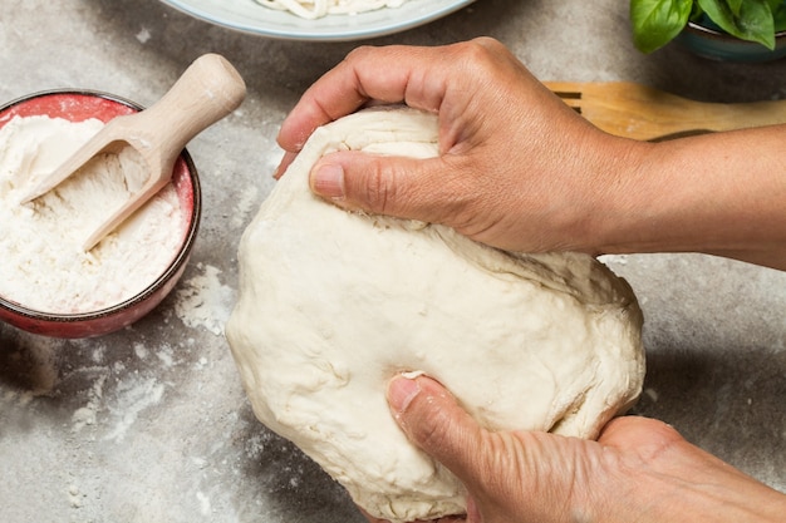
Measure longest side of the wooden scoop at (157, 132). 13.1 cm
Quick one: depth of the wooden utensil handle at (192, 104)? 70.3 cm
